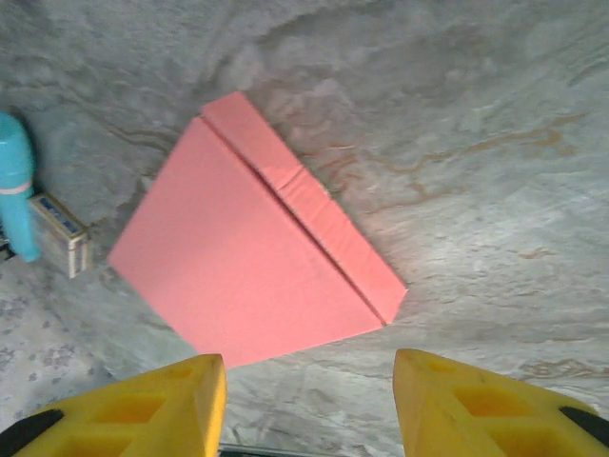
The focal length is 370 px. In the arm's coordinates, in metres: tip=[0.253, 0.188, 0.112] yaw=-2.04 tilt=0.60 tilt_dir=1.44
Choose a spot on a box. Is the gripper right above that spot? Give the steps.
Box: at (263, 271)
Spot straight below the gripper: (430, 195)
Offset right in the picture ≈ -0.071 m
Offset up in the picture ≈ -0.052 m
Picture right, in the arm's axes = (cos(yaw), sin(yaw)) = (cos(-2.04), sin(-2.04)) = (-0.452, -0.892)
Picture up, in the arm's axes = (-sin(yaw), cos(yaw)) = (0.892, -0.452)
Move = offset right × picture right + offset up × picture up = -0.071 × (-0.452, -0.892) + (-0.052) × (0.892, -0.452) = (-0.014, 0.087) m
Target = tip + move = (0.253, 0.188) + (-0.014, 0.087) = (0.239, 0.275) m
Length of the move = √((-0.014)² + 0.087²) = 0.088 m
Lined up (within 0.02 m)? 0.088 ≥ 0.02, so no
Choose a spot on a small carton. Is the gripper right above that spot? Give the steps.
Small carton: at (62, 238)
Spot straight below the gripper: (430, 195)
Offset right in the picture ≈ -0.328 m
Offset up in the picture ≈ -0.131 m
Picture right, in the arm's axes = (cos(yaw), sin(yaw)) = (cos(-2.04), sin(-2.04)) = (-0.452, -0.892)
Picture up, in the arm's axes = (-sin(yaw), cos(yaw)) = (0.892, -0.452)
Move = offset right × picture right + offset up × picture up = -0.328 × (-0.452, -0.892) + (-0.131) × (0.892, -0.452) = (0.031, 0.352) m
Target = tip + move = (0.253, 0.188) + (0.031, 0.352) = (0.284, 0.540) m
Length of the move = √(0.031² + 0.352²) = 0.353 m
Lined up (within 0.02 m)? 0.353 ≥ 0.02, so no
